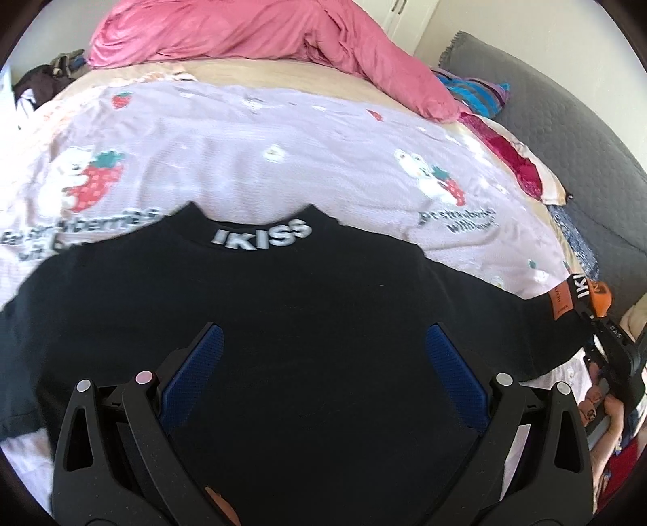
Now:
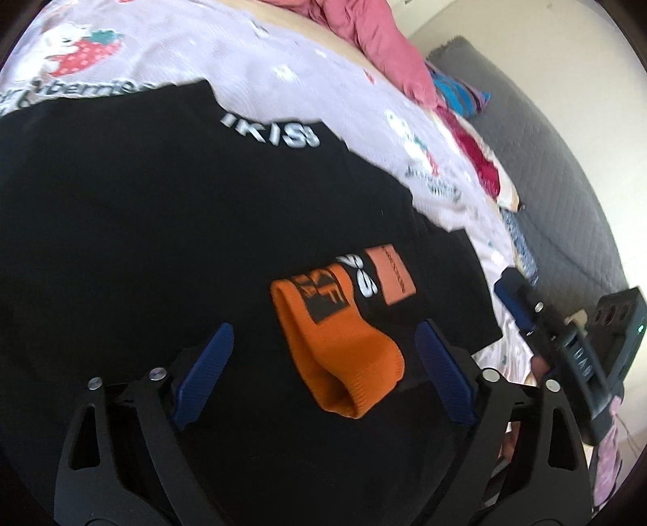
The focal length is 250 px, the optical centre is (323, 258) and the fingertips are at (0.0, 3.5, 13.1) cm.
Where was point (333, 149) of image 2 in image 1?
[325, 231]
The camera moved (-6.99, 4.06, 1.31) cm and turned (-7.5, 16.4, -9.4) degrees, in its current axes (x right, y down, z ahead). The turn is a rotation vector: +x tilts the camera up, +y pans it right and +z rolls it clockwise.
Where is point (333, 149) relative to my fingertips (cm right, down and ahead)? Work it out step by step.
In image 1: (325, 231)
Lens distortion: small
With the camera's turn undone = (325, 231) rotated by (7.5, -16.4, 9.4) degrees = (259, 190)
Disparity in x = 259 − 333 = -74 px
Pixels from centre = 259 − 323 = -64 px
Depth = (focal length × move right − pixels from centre × move ahead) ÷ disparity = (250 × (-6.99) − (-64) × 1.31) ÷ (-74) = (-1747.5 − (-83.84)) ÷ (-74) = -1663.66 ÷ (-74) = 22.5 cm
Right of the camera ≈ 1.0 cm
Down from the camera ≈ -10.5 cm
From the fingertips = (right, down, depth) − fingertips = (1.0, -10.5, 22.5) − (0.0, 3.5, 13.1) = (1.0, -14.0, 9.4) cm
Would the fingertips close on that exact spot? no
